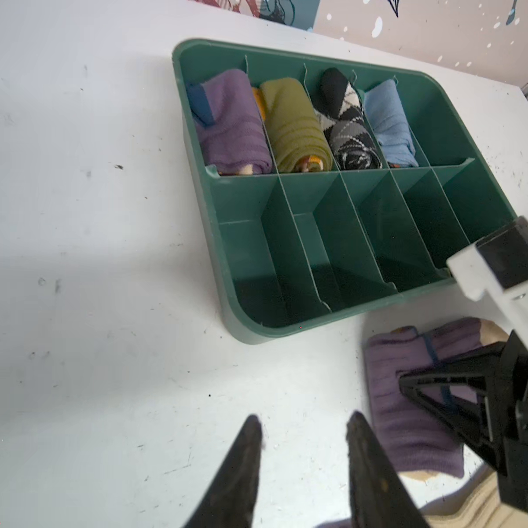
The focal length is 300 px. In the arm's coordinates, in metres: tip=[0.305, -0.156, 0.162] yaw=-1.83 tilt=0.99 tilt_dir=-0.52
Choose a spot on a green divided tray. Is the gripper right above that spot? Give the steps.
Green divided tray: at (248, 329)
Going straight down, the gripper lands at: (227, 429)
Gap right in the picture ≈ -0.006 m (measured parallel to the ground, though from here the point appears right of the landing spot)
Gap up in the picture ≈ 0.047 m
Picture right, in the arm's axes = (cos(yaw), sin(yaw)) = (cos(-1.83), sin(-1.83)) = (-0.256, -0.967)
Picture up, in the arm's axes = (-sin(yaw), cos(yaw)) = (0.967, -0.256)
Move = gap right × picture right + gap up × picture up = -0.006 × (-0.256, -0.967) + 0.047 × (0.967, -0.256) = (0.047, -0.006) m
Target = tip + move = (0.305, -0.156) + (0.047, -0.006) = (0.352, -0.162) m
Length of the move = √(0.047² + (-0.006)²) = 0.047 m
Lined up (within 0.02 m)? 0.047 ≥ 0.02, so no
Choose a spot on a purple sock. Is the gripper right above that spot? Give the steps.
Purple sock: at (404, 412)
Going straight down, the gripper lands at: (227, 429)
Gap right in the picture ≈ 0.135 m
Gap up in the picture ≈ 0.009 m
Picture right, in the arm's axes = (cos(yaw), sin(yaw)) = (cos(-1.83), sin(-1.83)) = (-0.256, -0.967)
Picture up, in the arm's axes = (-sin(yaw), cos(yaw)) = (0.967, -0.256)
Move = gap right × picture right + gap up × picture up = 0.135 × (-0.256, -0.967) + 0.009 × (0.967, -0.256) = (-0.026, -0.133) m
Target = tip + move = (0.305, -0.156) + (-0.026, -0.133) = (0.279, -0.289) m
Length of the move = √((-0.026)² + (-0.133)²) = 0.136 m
Lined up (within 0.02 m)? 0.136 ≥ 0.02, so no
